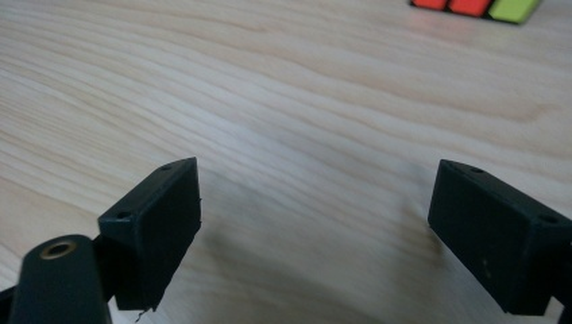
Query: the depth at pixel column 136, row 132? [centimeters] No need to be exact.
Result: 13 centimeters
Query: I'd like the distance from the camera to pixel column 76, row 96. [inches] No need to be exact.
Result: 6 inches
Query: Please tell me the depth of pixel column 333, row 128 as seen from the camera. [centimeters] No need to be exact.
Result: 12 centimeters
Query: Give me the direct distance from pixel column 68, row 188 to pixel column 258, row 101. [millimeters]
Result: 87 millimeters
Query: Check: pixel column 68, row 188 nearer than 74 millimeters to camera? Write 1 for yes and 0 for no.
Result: 0
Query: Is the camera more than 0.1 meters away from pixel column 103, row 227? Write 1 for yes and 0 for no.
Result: 0
